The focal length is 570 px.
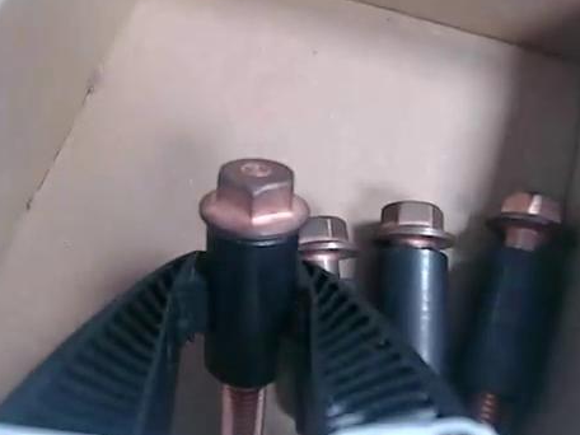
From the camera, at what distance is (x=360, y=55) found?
0.189 m

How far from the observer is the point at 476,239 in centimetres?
16.7

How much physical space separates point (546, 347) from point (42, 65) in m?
0.152

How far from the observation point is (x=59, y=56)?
162 millimetres

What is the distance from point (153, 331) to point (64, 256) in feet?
0.243

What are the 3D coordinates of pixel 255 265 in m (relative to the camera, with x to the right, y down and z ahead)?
(-0.007, 0.010, 0.117)

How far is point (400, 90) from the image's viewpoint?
0.604ft

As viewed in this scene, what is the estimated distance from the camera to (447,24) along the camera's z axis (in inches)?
7.52

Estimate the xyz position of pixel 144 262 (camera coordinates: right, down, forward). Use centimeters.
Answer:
(-4.2, 1.3, 16.6)

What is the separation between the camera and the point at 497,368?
0.139 meters

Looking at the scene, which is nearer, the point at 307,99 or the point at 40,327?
the point at 40,327

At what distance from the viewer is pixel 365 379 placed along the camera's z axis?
9.4 cm

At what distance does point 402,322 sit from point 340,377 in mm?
53

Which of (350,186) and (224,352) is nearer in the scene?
(224,352)

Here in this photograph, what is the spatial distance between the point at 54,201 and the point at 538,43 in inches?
6.30

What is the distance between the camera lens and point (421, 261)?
14.6 centimetres

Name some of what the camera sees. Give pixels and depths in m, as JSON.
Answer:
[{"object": "cardboard box", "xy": [14, 178], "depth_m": 0.160}]

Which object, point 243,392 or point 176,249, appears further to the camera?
point 176,249
